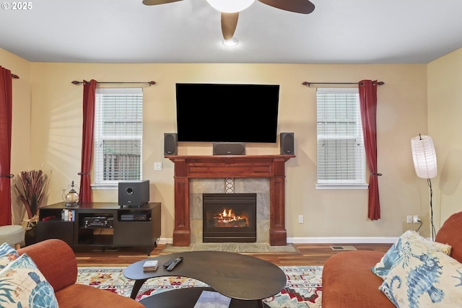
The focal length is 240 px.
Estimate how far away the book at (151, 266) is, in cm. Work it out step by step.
Edges: (142, 265), (158, 265)
True span across the view: about 11.4 cm
Span in pixels = 158 - 142 = 16 px
Depth = focal length * true span / span in pixels = 240 * 11.4 / 16 = 171.0 cm
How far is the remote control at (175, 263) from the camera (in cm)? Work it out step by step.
Edges: (167, 270), (182, 256)
True span across the view: about 16.2 cm
Span in pixels = sqrt((182 - 167)^2 + (270 - 256)^2) = 21 px
Depth = focal length * true span / span in pixels = 240 * 16.2 / 21 = 185.1 cm
